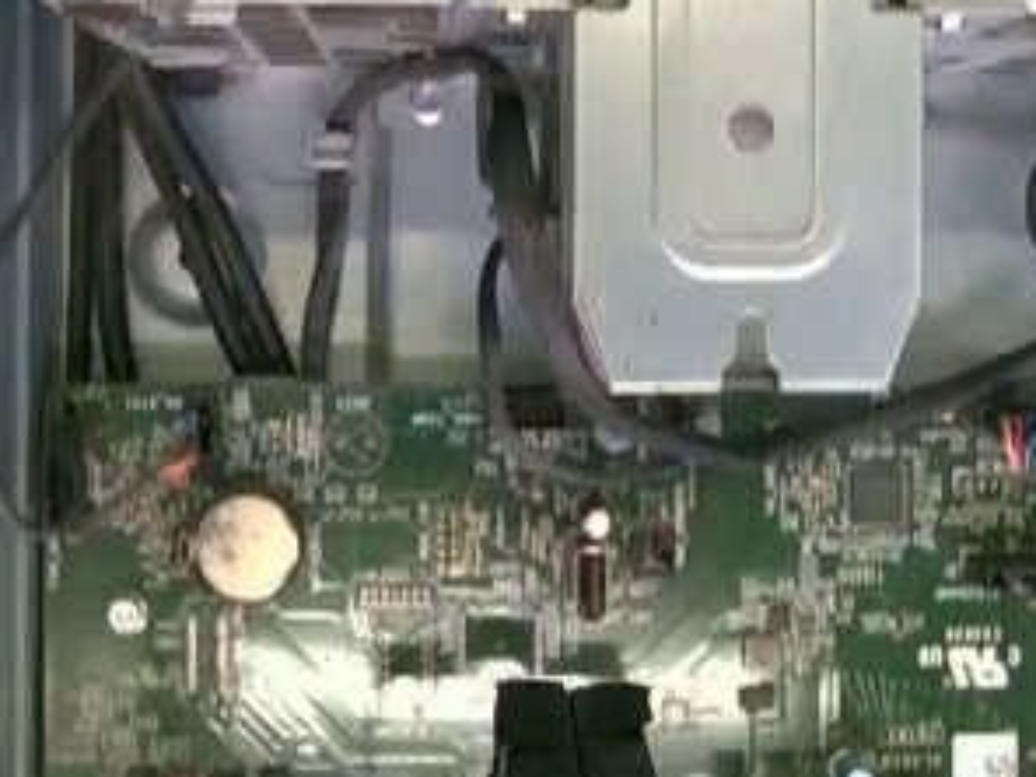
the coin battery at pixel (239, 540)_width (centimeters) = 2.0
